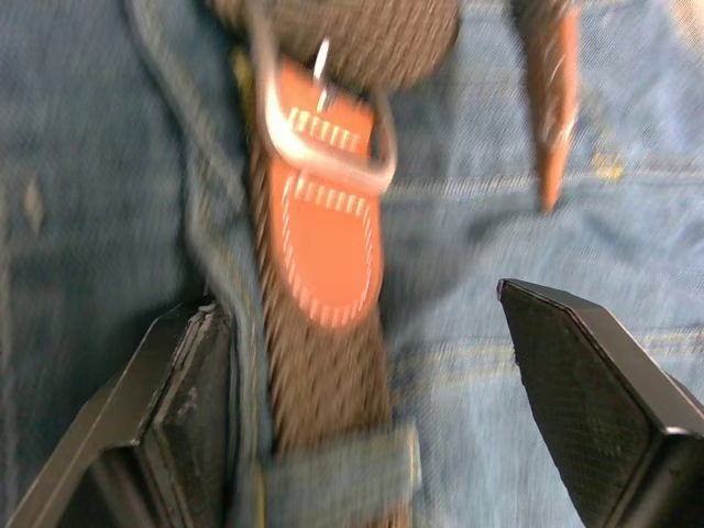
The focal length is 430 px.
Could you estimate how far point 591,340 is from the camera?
7.0 centimetres

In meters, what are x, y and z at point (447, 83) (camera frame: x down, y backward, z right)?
(-0.059, -0.142, 0.031)

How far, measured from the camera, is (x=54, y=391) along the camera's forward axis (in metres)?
0.082

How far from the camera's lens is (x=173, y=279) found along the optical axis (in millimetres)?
91

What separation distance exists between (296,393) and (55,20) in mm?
93

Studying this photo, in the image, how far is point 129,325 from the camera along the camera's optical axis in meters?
0.088

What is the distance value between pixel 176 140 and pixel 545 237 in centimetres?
12.6

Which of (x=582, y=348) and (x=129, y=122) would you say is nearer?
(x=582, y=348)

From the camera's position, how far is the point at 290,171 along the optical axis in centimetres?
9.1

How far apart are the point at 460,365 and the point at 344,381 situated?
0.154ft

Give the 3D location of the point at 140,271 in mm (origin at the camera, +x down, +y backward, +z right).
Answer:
(2, -90, -44)

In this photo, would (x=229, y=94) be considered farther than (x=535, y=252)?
No

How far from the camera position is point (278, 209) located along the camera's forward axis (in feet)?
0.295

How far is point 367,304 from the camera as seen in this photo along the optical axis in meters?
0.101

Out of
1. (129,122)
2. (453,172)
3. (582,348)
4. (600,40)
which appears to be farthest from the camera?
(600,40)

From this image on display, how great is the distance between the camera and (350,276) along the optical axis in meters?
0.099

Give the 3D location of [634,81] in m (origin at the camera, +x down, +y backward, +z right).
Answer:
(-0.086, -0.206, 0.136)

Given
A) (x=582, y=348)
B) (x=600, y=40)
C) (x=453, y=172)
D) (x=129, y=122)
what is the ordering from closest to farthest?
(x=582, y=348) < (x=129, y=122) < (x=453, y=172) < (x=600, y=40)

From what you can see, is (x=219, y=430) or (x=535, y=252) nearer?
(x=219, y=430)

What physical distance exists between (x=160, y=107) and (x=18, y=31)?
3.0 cm

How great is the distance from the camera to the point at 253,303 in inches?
3.44

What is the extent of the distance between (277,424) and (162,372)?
0.029 meters

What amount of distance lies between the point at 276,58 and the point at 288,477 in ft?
0.282
